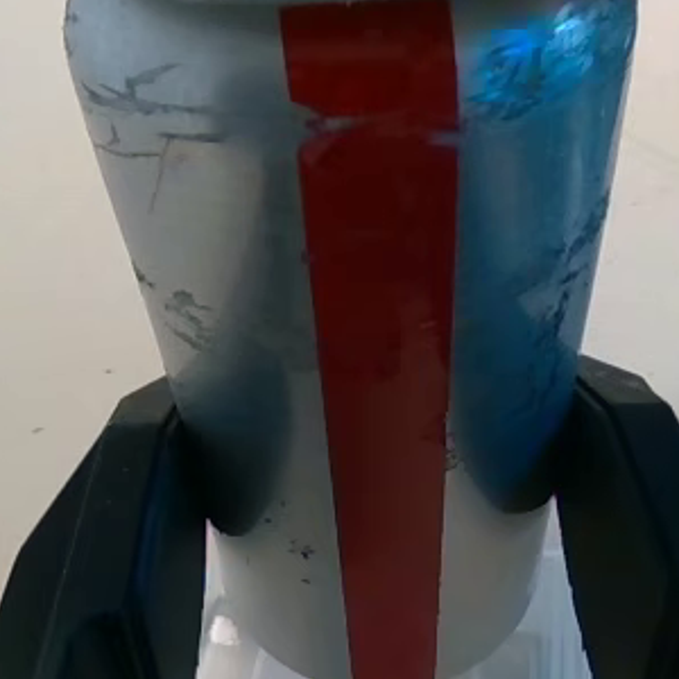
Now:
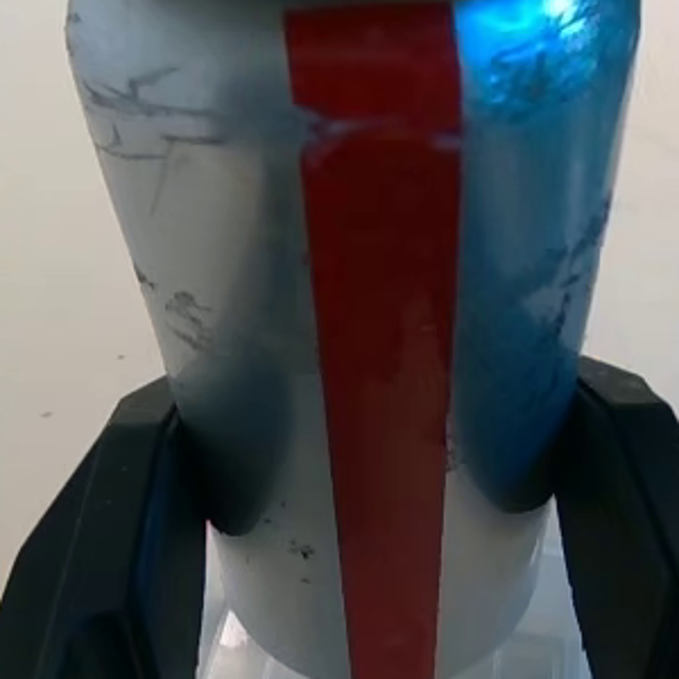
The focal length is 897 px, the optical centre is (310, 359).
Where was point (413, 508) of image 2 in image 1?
on the gripper
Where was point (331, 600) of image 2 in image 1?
on the gripper
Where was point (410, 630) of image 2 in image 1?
on the gripper
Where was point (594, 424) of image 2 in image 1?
on the gripper
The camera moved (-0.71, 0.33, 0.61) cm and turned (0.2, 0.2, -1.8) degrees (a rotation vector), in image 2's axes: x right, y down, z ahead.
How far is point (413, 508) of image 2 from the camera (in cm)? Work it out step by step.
In image 1: it moves with the camera, so can't triangulate
Estimated depth ≈ 9.9 cm
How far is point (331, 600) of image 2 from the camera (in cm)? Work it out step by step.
In image 1: it moves with the camera, so can't triangulate
Estimated depth ≈ 11.1 cm
